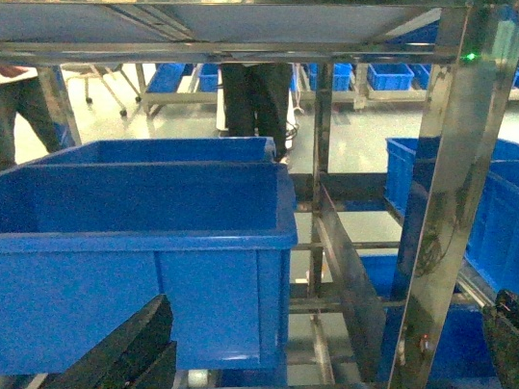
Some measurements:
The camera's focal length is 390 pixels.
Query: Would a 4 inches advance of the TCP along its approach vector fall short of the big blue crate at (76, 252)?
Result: Yes
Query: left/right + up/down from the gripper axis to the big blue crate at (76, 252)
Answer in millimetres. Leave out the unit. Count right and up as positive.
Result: (-224, -156)
